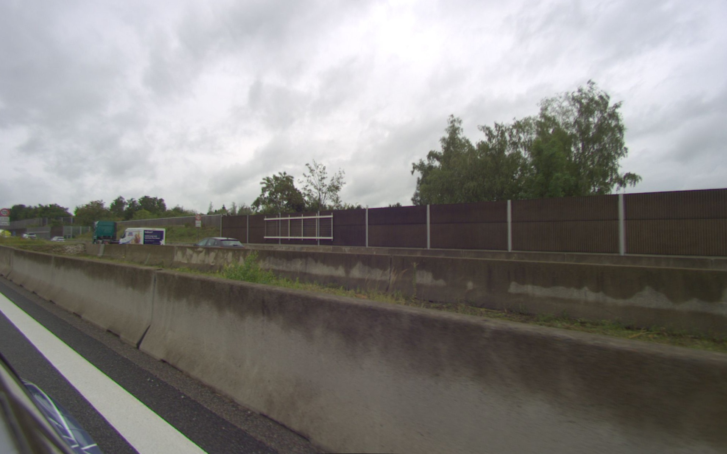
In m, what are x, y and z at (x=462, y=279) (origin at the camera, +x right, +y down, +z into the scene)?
(2.19, 1.10, 7.93)

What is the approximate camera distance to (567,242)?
72.7 ft

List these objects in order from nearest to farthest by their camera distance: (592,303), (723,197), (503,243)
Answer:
(592,303) → (723,197) → (503,243)

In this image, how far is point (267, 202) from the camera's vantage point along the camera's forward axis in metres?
56.9

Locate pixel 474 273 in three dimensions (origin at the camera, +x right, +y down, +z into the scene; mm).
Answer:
(2401, 964, 7784)

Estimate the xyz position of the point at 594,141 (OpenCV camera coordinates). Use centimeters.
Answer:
(2267, -783, 3621)

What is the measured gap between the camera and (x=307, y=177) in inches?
2380

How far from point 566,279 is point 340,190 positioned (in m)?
54.0

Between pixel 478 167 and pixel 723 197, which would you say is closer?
pixel 723 197

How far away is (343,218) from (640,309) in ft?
93.8

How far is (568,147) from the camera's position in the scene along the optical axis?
130 ft

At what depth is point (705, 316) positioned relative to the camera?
543 centimetres

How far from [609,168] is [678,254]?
17.8 m

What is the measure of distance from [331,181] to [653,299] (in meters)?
55.2

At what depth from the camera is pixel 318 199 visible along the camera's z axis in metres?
60.8

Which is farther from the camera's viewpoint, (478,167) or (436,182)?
(436,182)

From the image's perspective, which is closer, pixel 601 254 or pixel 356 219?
pixel 601 254

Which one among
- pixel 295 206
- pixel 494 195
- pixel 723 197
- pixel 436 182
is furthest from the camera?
pixel 295 206

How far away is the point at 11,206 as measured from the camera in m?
36.1

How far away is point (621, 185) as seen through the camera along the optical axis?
114ft

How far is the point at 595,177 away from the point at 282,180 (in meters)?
42.9

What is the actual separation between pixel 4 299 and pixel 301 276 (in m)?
6.97

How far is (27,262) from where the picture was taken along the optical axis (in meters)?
10.9
